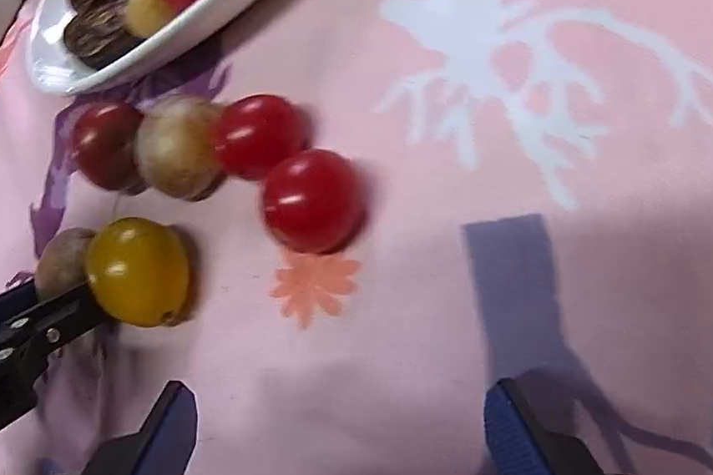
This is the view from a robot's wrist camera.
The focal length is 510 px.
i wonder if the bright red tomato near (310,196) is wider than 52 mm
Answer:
no
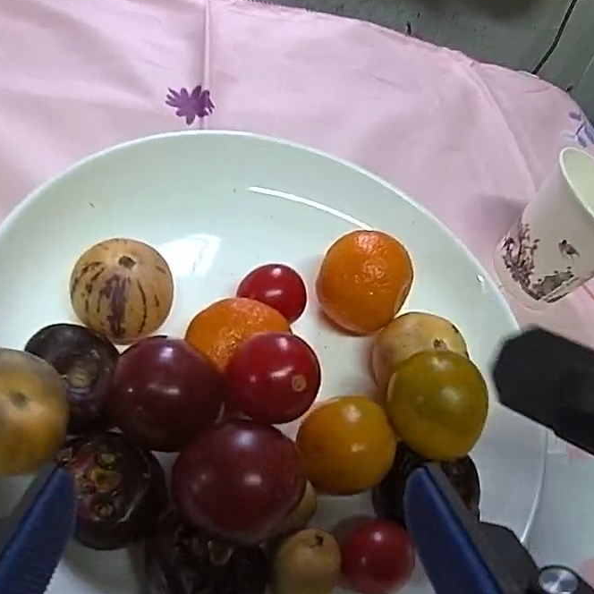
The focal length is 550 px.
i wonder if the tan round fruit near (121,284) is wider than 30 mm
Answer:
yes
